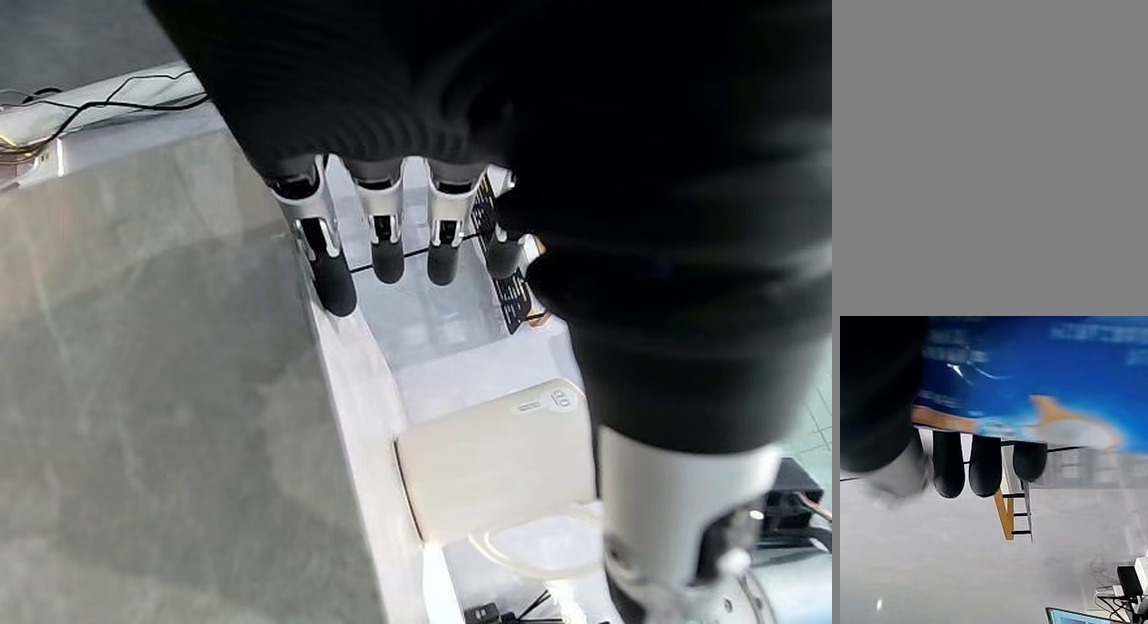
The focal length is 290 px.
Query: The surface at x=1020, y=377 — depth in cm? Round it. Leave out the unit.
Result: 8
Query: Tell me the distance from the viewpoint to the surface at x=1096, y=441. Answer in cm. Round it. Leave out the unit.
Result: 9
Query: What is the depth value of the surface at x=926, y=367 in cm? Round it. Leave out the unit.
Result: 8
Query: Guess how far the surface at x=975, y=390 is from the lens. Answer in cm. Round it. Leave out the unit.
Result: 8
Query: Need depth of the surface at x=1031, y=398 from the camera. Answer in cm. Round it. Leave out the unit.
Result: 8
